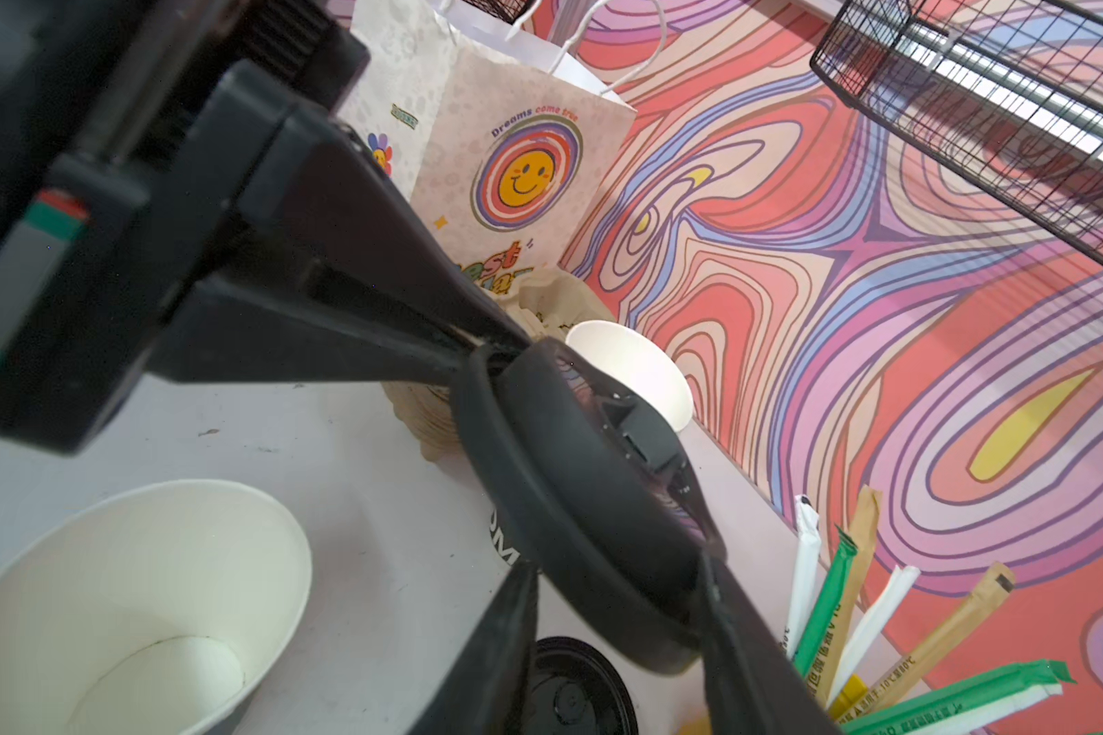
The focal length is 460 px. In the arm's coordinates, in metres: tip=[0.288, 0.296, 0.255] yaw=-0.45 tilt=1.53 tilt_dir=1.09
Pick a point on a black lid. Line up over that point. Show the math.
Black lid: at (569, 452)
Where the gripper would land: (616, 584)
Error right in the picture ≈ -0.021 m
Error up in the picture ≈ 0.007 m
Picture right, in the arm's axes = (cos(yaw), sin(yaw)) = (cos(-0.45), sin(-0.45)) = (0.900, -0.435)
Picture up, in the arm's axes = (-sin(yaw), cos(yaw)) = (0.435, 0.900)
Move = error right × picture right + error up × picture up = -0.021 × (0.900, -0.435) + 0.007 × (0.435, 0.900) = (-0.016, 0.015) m
New position = tip + move = (0.288, 0.296) + (-0.016, 0.015) = (0.272, 0.311) m
Distance to move = √((-0.016)² + 0.015²) = 0.022 m
Lined up already (within 0.02 m)? 0.022 ≥ 0.02, so no
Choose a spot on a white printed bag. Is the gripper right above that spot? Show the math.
White printed bag: at (491, 146)
Where the gripper would land: (616, 584)
Error right in the picture ≈ -0.098 m
Error up in the picture ≈ 0.322 m
Picture right, in the arm's axes = (cos(yaw), sin(yaw)) = (cos(-0.45), sin(-0.45)) = (0.900, -0.435)
Picture up, in the arm's axes = (-sin(yaw), cos(yaw)) = (0.435, 0.900)
Move = error right × picture right + error up × picture up = -0.098 × (0.900, -0.435) + 0.322 × (0.435, 0.900) = (0.052, 0.332) m
New position = tip + move = (0.288, 0.296) + (0.052, 0.332) = (0.340, 0.628) m
Distance to move = √(0.052² + 0.332²) = 0.336 m
Lined up (within 0.02 m)? 0.336 ≥ 0.02, so no
